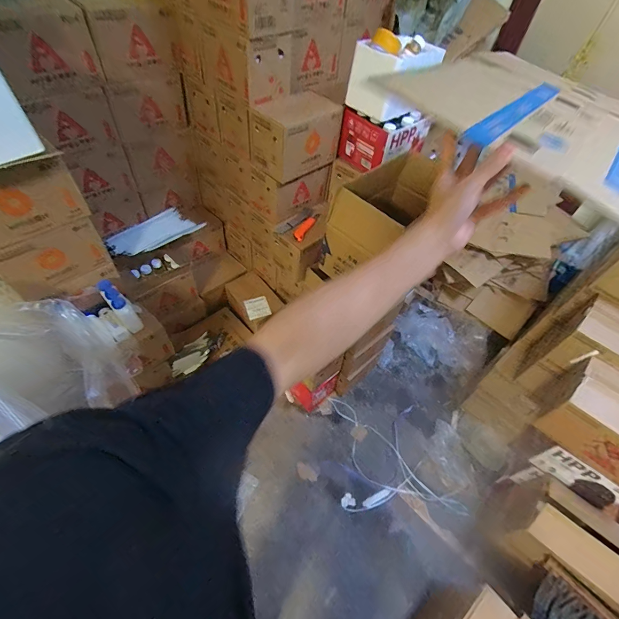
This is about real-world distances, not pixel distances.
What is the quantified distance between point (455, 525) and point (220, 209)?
5.492 ft

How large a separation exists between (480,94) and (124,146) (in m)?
1.149

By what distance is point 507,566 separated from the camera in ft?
3.296

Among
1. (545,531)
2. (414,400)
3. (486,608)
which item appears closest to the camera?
(486,608)

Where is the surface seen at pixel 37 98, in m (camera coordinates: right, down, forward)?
(-0.830, -0.642, 1.014)

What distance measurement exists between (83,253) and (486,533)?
1.679 meters

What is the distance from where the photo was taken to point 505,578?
993 millimetres

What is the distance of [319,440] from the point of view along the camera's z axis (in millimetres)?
1506

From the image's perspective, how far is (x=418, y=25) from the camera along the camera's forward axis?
1235mm

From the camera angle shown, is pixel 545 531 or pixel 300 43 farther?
pixel 545 531

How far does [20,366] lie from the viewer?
33.07 inches

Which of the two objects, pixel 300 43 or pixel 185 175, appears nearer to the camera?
pixel 300 43

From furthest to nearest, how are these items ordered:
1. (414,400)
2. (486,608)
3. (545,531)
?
(414,400) > (545,531) > (486,608)

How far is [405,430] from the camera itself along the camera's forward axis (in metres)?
1.506

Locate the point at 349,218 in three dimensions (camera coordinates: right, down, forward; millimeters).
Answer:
(120, -270, 991)

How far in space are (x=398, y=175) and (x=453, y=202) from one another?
823mm

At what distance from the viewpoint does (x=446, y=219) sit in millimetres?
395

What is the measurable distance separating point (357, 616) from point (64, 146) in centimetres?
186.3

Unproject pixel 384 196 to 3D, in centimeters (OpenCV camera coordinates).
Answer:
(26.1, -38.7, 114.8)

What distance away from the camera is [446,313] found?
1770 mm

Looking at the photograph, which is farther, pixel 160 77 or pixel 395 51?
pixel 160 77

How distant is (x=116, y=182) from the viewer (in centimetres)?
127.9

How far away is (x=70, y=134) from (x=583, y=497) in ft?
6.615
